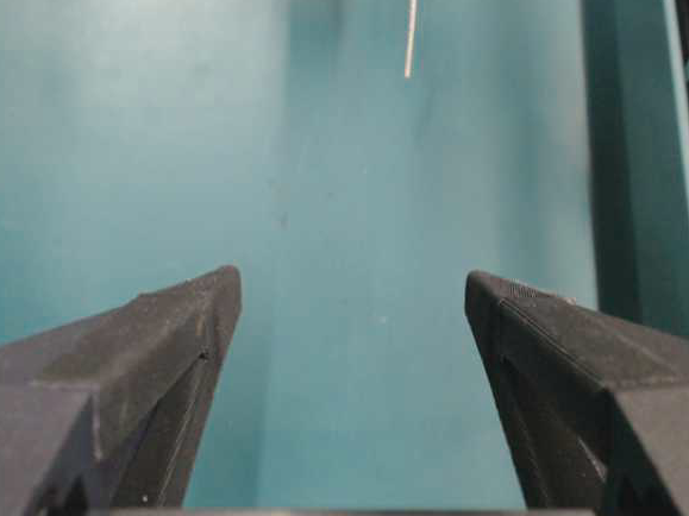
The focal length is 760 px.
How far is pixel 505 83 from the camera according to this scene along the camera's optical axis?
27.0cm

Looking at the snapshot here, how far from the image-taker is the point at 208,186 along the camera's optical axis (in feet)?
0.81

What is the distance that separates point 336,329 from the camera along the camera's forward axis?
0.758 ft

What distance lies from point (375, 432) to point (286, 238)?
0.07 metres

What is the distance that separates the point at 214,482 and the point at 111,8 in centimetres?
17.0

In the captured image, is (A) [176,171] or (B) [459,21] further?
(B) [459,21]

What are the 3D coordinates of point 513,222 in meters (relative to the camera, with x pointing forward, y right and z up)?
(0.249, 0.055, 0.012)

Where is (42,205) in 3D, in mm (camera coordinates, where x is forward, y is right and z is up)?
(240, -96, 17)

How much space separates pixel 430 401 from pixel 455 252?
0.161 ft

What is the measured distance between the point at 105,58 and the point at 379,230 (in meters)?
0.11

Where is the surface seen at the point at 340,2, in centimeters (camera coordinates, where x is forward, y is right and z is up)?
(27.9, -0.1, 9.4)

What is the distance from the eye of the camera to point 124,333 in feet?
0.40

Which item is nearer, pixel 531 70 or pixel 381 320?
pixel 381 320

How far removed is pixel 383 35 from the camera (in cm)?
27.4

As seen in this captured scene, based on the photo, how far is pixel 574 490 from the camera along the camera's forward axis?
124 millimetres

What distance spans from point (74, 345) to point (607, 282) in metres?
0.18

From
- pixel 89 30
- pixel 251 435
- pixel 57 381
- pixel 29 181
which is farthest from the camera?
pixel 89 30

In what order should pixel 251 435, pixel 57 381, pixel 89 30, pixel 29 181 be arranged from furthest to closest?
1. pixel 89 30
2. pixel 29 181
3. pixel 251 435
4. pixel 57 381

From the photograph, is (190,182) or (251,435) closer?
(251,435)

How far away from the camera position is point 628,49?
279 millimetres

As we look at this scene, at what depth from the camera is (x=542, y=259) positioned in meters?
0.24

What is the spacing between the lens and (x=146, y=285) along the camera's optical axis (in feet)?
0.76

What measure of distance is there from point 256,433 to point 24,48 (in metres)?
0.16
